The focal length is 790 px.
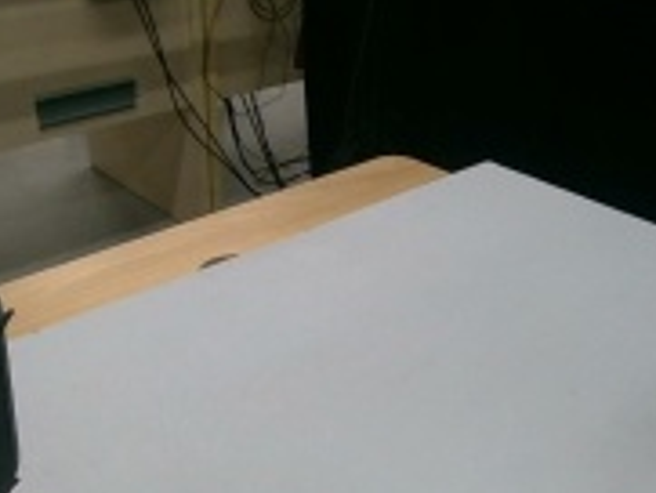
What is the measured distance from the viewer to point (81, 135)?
2428mm

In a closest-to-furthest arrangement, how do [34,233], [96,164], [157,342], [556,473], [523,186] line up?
[556,473], [157,342], [523,186], [34,233], [96,164]

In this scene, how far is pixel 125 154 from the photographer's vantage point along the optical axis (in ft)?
6.894

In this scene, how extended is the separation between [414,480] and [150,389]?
0.455 ft

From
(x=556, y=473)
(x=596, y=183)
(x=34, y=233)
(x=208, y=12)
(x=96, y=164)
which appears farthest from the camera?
(x=96, y=164)

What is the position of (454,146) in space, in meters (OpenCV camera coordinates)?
(0.284, -0.224, 1.804)

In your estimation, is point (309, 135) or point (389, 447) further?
point (309, 135)

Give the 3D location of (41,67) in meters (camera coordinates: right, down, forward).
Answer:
(-0.544, -0.340, 1.480)

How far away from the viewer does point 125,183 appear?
2.152 meters

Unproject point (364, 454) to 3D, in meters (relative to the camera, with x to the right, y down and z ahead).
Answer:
(0.016, 0.095, 0.355)

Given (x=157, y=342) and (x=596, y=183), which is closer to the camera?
(x=157, y=342)

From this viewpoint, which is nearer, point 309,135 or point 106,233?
point 309,135

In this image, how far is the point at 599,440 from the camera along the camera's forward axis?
0.372 meters

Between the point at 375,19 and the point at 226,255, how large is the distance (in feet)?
3.467

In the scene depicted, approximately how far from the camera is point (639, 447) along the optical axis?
1.208 ft

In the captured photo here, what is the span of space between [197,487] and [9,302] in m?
0.229

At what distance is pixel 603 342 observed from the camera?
0.441 meters

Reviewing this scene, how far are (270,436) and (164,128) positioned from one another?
5.369 ft

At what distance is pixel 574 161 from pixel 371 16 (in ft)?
1.582

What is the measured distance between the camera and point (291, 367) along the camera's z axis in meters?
0.410

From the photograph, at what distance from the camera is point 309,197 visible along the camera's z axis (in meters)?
0.646

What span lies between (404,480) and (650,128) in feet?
4.023

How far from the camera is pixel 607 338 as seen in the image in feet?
1.463
